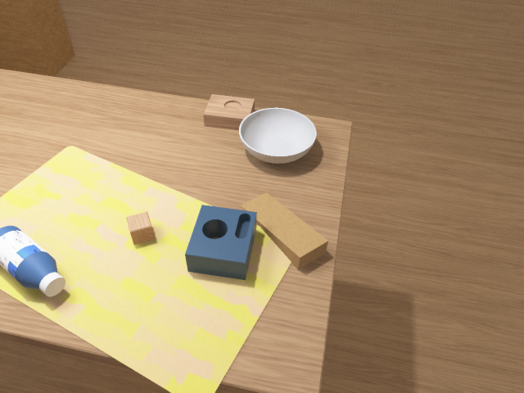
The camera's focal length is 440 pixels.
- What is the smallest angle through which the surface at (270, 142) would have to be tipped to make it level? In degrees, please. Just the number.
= 1
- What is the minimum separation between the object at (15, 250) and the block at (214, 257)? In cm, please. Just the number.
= 16.4
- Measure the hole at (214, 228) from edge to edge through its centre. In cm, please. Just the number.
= 3.7
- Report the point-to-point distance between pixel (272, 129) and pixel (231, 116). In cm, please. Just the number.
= 8.4
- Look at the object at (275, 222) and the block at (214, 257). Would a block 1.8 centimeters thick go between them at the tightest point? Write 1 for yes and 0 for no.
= 0
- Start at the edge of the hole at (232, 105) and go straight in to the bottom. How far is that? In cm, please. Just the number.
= 0.4
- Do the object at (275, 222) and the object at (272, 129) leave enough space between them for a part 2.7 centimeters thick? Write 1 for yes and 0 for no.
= 1
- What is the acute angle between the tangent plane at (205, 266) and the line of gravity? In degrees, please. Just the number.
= 0
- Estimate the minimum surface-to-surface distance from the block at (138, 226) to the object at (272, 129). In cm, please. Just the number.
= 21.1
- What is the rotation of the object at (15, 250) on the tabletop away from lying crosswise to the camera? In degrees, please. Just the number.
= 37
